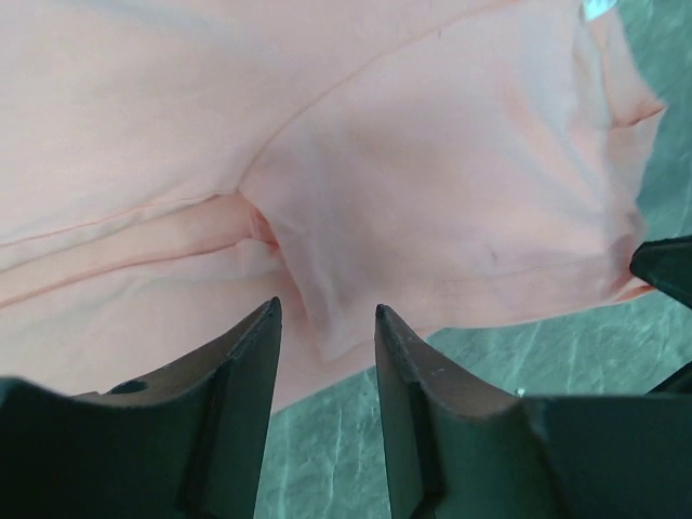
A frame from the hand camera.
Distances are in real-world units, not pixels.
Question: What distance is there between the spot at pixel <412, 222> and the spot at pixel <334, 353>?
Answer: 7.8 centimetres

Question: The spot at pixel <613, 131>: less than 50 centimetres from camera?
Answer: yes

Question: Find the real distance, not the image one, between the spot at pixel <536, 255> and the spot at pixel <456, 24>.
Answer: 12.8 centimetres

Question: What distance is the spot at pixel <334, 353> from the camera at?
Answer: 21.8 centimetres

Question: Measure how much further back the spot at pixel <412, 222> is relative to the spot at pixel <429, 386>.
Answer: 13.6 centimetres

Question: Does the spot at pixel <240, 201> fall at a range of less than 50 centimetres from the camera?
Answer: yes

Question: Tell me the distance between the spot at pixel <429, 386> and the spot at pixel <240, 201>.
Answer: 14.2 centimetres

